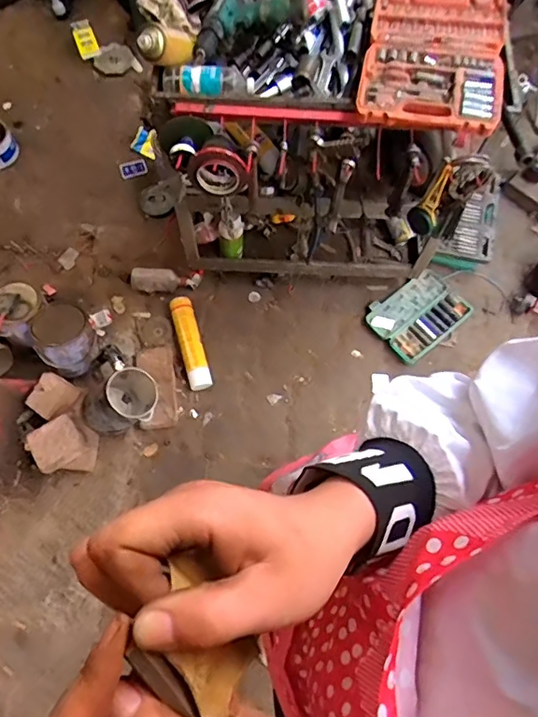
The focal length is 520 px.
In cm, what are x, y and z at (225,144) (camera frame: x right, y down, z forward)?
(-8.0, -39.2, 95.7)

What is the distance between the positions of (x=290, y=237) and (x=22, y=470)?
3.256 ft

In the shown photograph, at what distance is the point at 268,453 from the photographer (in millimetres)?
1499

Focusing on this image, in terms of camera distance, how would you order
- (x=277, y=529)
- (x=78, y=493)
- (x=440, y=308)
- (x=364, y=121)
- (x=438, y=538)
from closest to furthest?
(x=277, y=529)
(x=438, y=538)
(x=364, y=121)
(x=78, y=493)
(x=440, y=308)

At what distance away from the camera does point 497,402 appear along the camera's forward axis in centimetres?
33.1

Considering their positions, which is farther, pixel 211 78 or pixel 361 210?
pixel 361 210

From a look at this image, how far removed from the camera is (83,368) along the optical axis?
1.479 meters

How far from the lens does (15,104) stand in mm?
1796

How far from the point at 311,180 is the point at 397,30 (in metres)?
0.304

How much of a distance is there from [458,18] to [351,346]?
85.8cm

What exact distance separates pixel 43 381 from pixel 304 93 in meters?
1.008

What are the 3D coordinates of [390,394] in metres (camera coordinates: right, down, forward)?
(0.084, 0.024, 0.363)

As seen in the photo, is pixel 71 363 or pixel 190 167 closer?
pixel 190 167

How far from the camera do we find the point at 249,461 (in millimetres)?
1494

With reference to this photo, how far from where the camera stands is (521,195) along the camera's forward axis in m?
1.660

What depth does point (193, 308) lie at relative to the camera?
157.9 centimetres

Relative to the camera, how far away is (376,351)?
5.153ft

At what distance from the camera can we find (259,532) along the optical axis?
8.49 inches

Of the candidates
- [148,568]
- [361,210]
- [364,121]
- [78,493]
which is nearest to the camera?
[148,568]

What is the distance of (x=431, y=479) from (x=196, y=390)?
4.153 feet

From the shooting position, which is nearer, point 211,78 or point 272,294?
point 211,78

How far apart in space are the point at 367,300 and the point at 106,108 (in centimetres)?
114.6

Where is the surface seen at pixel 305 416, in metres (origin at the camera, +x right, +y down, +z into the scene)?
(0.107, 0.169, 1.539)
